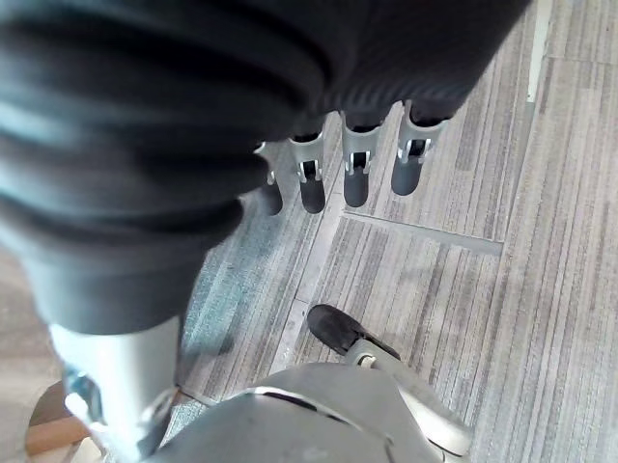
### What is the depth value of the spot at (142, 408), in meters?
0.098m

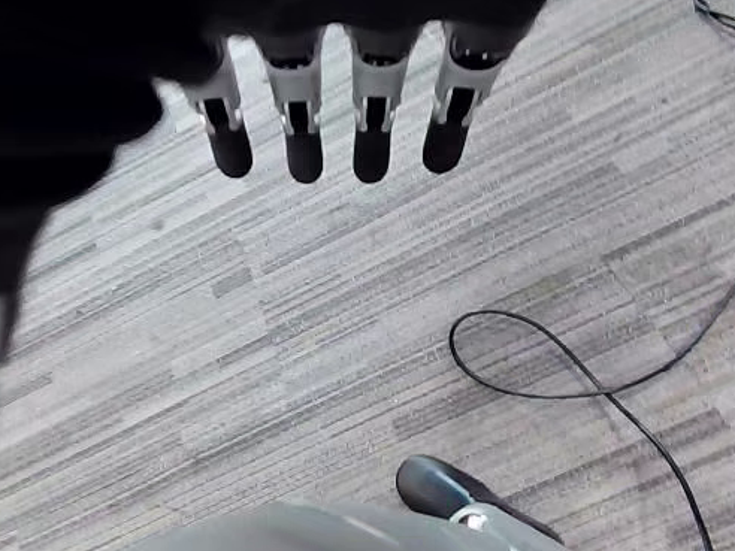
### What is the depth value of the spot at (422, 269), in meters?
0.653m

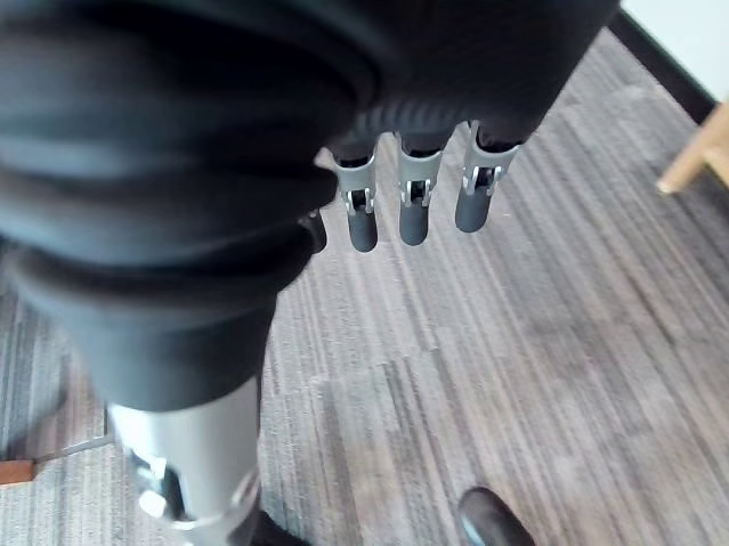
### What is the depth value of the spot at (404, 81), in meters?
0.068m

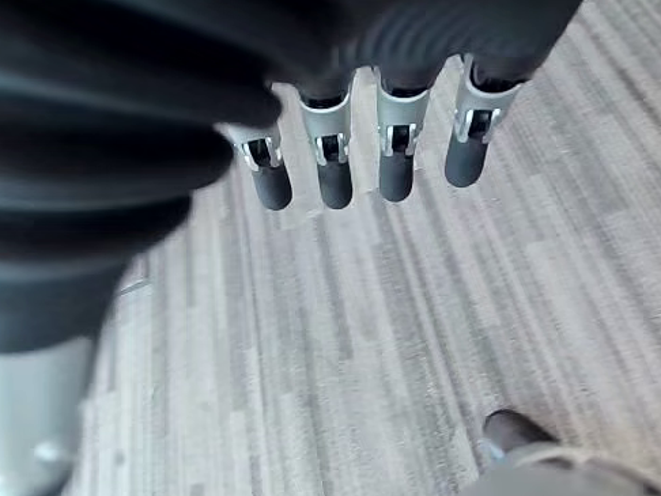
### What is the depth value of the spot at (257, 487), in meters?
0.669m

